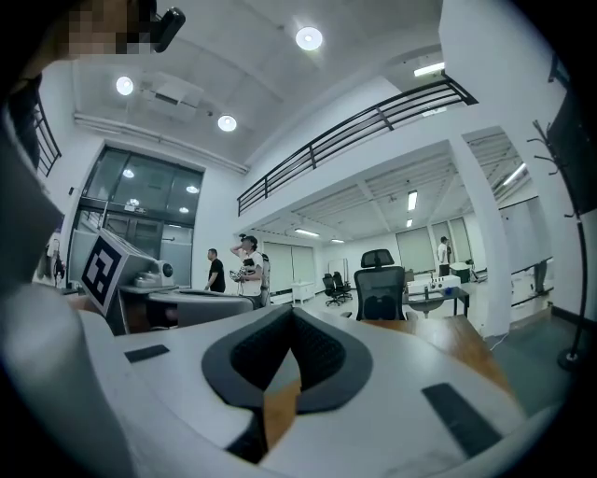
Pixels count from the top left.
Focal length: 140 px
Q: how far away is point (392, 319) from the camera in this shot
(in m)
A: 1.06
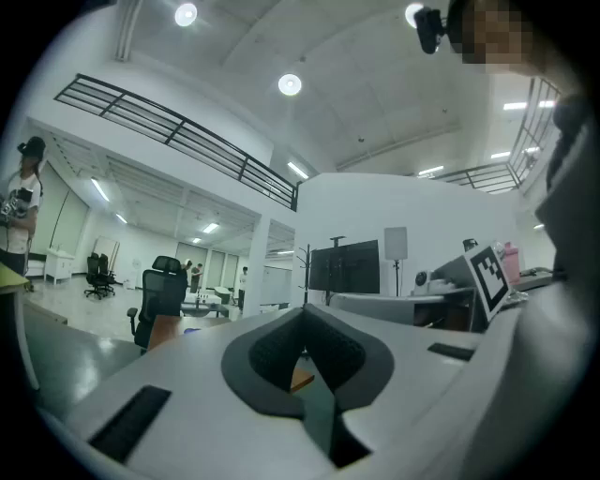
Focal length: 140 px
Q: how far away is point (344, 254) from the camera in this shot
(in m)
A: 2.04
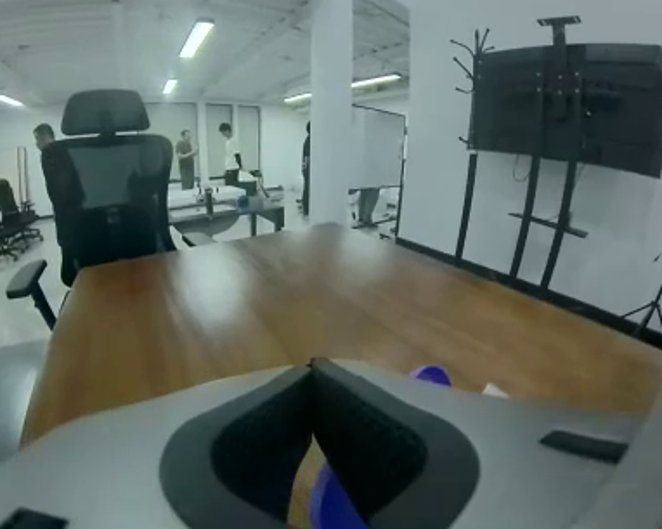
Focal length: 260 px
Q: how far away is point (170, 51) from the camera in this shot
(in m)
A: 2.57
